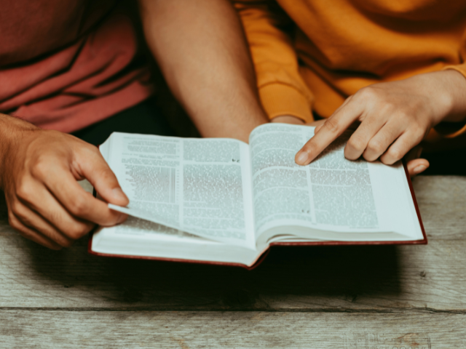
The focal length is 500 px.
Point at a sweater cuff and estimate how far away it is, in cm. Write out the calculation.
Location: (285, 102)
Edges: (259, 91), (312, 113)
Size in pixels = √((312 − 259)² + (113 − 91)²) = 57 px
True size ≈ 6.5 cm
Distance = focal length × true size ÷ size in pixels = 500 × 6.5 ÷ 57 = 57.0 cm
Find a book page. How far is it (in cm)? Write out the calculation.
Location: (186, 184)
Edges: (103, 147), (250, 210)
Size in pixels = √((250 − 103)² + (210 − 147)²) = 160 px
True size ≈ 13.4 cm
Distance = focal length × true size ÷ size in pixels = 500 × 13.4 ÷ 160 = 41.9 cm
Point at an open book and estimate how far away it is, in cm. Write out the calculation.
Location: (250, 196)
Edges: (110, 205), (413, 199)
Size in pixels = √((413 − 110)² + (205 − 199)²) = 303 px
True size ≈ 24.7 cm
Distance = focal length × true size ÷ size in pixels = 500 × 24.7 ÷ 303 = 40.8 cm
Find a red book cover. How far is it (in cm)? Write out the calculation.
Location: (271, 245)
Edges: (93, 254), (422, 225)
Size in pixels = √((422 − 93)² + (254 − 225)²) = 330 px
True size ≈ 26.3 cm
Distance = focal length × true size ÷ size in pixels = 500 × 26.3 ÷ 330 = 39.8 cm
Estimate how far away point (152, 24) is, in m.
0.558
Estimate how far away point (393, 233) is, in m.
0.385
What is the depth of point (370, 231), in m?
0.383
